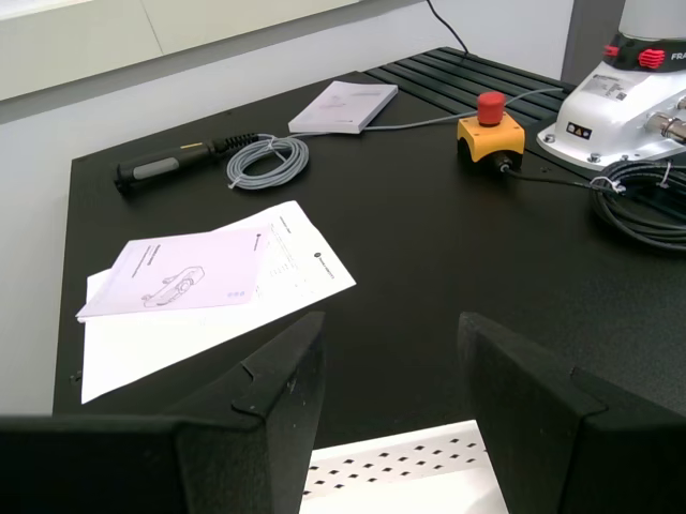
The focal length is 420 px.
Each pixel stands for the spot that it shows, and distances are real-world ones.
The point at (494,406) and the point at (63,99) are 40 in apart.
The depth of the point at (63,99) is 33 in.
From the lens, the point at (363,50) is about 42 in away.
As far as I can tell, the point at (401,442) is 11 in from the camera.
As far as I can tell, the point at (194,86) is 37 in from the camera.
